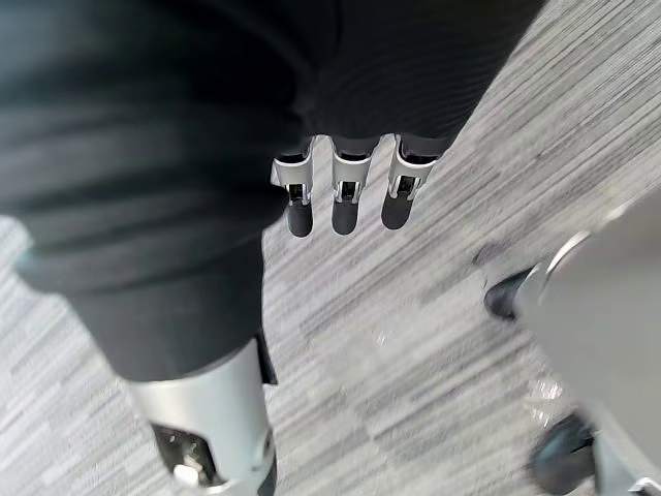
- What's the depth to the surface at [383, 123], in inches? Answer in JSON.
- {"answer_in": 3.2}
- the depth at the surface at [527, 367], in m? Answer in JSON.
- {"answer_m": 0.533}
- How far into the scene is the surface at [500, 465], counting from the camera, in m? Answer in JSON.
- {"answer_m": 0.544}
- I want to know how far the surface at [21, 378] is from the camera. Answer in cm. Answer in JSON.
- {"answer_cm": 97.6}
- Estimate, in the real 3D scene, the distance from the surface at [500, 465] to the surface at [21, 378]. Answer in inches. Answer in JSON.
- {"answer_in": 52.4}
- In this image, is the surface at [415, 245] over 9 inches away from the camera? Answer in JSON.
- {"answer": true}
